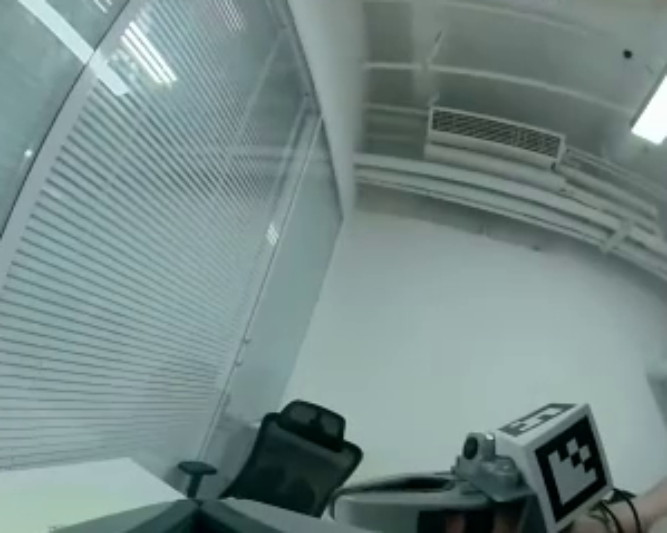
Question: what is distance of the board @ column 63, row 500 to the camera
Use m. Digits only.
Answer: 0.35

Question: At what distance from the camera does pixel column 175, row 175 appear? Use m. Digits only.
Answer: 0.77

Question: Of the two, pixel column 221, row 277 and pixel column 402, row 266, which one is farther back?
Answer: pixel column 402, row 266

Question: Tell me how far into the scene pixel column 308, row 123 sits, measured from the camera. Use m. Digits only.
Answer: 1.64

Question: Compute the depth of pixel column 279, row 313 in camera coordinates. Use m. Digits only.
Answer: 1.73

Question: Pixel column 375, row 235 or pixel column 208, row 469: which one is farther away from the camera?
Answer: pixel column 375, row 235

